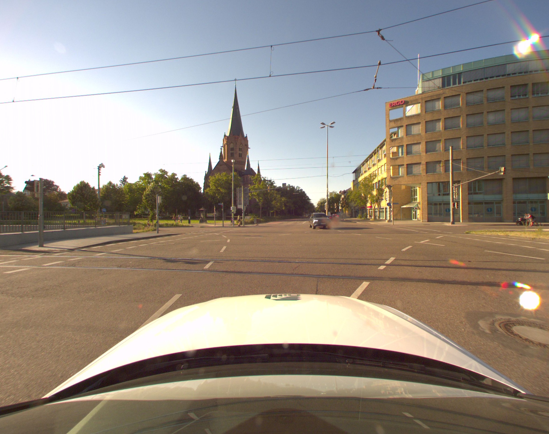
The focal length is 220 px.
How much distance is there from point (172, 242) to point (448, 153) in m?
43.0

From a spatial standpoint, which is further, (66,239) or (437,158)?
(437,158)

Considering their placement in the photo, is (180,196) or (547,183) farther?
(180,196)

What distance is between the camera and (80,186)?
1556 inches

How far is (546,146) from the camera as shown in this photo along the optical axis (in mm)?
31099

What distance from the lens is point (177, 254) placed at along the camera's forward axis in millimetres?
8717

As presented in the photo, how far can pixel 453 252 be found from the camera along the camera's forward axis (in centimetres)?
782

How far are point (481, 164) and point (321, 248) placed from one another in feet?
133

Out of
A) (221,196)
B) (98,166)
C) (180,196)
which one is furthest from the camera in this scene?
(180,196)

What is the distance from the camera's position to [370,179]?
50680mm

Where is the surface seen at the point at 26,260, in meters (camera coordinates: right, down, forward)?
(-8.81, 1.54, 7.99)

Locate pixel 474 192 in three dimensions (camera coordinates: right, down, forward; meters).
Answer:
(32.46, -3.90, 34.39)

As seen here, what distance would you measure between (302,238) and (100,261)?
9.53m

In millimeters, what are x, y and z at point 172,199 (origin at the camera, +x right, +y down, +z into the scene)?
(-34589, -5957, 74167)

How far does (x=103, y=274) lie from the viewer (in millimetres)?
5958

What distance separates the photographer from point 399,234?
51.7 feet

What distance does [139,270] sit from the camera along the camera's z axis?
6274 millimetres

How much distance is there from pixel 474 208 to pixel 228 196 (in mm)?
55375

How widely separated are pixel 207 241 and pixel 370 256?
8501 mm

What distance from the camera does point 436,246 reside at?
919cm

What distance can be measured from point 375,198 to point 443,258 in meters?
47.8

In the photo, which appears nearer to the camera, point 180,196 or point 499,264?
point 499,264

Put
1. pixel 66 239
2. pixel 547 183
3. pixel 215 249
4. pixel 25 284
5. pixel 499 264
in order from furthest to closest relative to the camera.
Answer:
pixel 547 183 > pixel 66 239 > pixel 215 249 > pixel 499 264 > pixel 25 284
